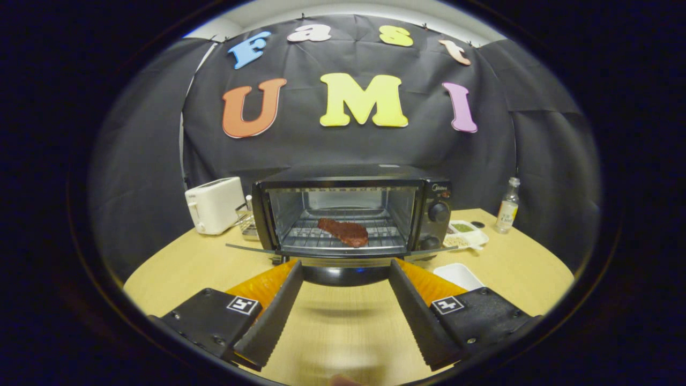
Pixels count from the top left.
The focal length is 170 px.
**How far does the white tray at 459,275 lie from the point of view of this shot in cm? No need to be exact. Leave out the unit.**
22

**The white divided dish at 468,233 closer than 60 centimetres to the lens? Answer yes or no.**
Yes.

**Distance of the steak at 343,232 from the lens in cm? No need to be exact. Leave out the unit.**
35

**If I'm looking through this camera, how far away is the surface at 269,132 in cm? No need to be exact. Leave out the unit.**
56

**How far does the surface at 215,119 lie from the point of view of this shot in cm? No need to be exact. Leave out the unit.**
50

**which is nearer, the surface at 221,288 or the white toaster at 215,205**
surface at 221,288

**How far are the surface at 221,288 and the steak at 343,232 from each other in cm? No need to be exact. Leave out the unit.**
30

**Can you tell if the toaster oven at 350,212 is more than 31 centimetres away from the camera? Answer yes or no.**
Yes.

